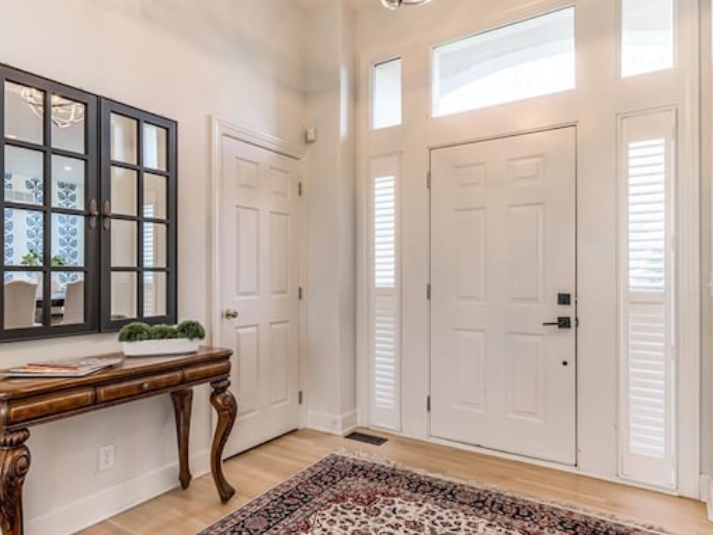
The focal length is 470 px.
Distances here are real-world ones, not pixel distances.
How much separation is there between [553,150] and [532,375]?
56.6 inches

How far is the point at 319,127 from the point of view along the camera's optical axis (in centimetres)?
376

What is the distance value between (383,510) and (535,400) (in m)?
1.29

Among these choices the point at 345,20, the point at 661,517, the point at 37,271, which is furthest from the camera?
the point at 345,20

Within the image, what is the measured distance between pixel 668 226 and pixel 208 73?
2850 millimetres

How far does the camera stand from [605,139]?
290 centimetres

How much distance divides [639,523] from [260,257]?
8.67 feet

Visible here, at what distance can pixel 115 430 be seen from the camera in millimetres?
2381

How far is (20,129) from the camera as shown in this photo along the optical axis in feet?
6.55

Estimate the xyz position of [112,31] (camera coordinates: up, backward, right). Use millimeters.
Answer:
(1215, -2390, -1258)

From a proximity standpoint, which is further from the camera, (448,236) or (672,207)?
(448,236)

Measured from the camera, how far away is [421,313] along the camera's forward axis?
3.53m

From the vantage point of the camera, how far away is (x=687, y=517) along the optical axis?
2.43 meters

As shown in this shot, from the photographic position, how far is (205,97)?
2937mm

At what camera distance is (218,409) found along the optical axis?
2.51 meters

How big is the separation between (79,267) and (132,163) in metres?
0.63

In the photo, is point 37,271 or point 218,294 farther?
point 218,294

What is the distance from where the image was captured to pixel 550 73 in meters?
3.14

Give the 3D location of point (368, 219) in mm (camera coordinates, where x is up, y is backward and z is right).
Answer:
(379, -3778, 88)

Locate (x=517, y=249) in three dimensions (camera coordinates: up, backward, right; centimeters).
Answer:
(12, -317, 105)

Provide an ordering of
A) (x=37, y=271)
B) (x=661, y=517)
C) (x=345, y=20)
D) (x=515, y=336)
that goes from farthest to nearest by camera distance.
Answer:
(x=345, y=20)
(x=515, y=336)
(x=661, y=517)
(x=37, y=271)

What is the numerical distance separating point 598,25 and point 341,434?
10.5 feet

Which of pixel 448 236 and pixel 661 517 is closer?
pixel 661 517
